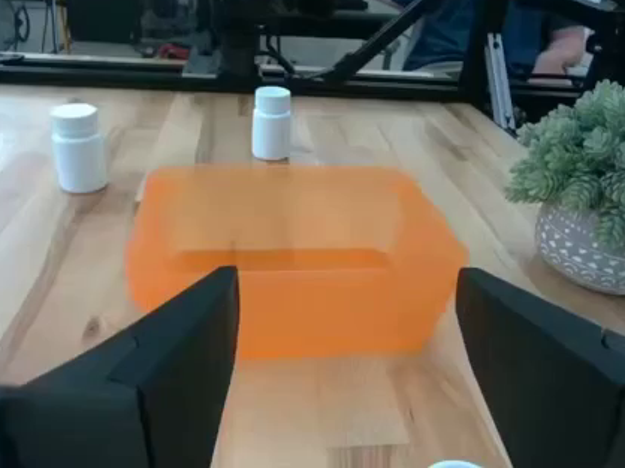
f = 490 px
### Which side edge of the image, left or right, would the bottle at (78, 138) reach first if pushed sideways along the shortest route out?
left

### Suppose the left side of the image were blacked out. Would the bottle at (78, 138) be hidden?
yes

